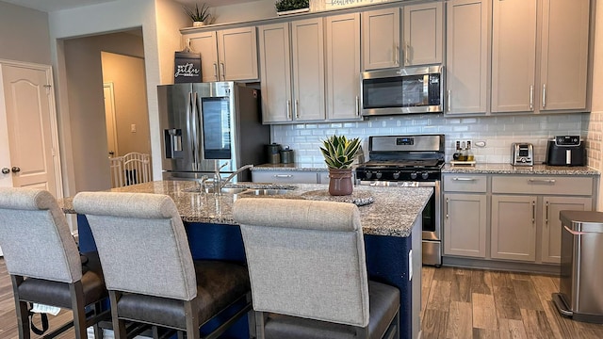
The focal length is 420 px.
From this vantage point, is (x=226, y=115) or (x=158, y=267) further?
(x=226, y=115)

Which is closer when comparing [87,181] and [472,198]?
[472,198]

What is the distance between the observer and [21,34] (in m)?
4.62

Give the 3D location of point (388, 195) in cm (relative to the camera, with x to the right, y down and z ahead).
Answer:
(47, 14, 224)

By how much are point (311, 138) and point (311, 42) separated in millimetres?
1066

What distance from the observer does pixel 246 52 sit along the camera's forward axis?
4.49m

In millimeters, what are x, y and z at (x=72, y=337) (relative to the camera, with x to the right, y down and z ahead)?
(-1442, 1057, 2627)

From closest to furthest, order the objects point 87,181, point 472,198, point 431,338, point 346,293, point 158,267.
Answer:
point 346,293 < point 158,267 < point 431,338 < point 472,198 < point 87,181

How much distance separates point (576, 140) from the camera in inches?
138

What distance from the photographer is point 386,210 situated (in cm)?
185

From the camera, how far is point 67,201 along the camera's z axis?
95.4 inches

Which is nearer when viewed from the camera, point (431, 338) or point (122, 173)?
point (431, 338)

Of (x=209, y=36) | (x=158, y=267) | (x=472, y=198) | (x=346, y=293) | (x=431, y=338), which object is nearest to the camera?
(x=346, y=293)

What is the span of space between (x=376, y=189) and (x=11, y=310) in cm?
278

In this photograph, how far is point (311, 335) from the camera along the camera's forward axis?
144cm

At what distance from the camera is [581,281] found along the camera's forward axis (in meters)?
2.63

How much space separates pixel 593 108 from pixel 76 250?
12.4 ft

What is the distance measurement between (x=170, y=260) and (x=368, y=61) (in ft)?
10.0

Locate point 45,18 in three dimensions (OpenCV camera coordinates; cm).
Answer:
(-300, -177, 490)

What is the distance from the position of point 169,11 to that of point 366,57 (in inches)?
87.4

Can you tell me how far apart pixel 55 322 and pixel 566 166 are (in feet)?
13.5

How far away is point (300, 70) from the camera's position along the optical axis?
434cm

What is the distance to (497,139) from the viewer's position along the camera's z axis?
4.02 metres
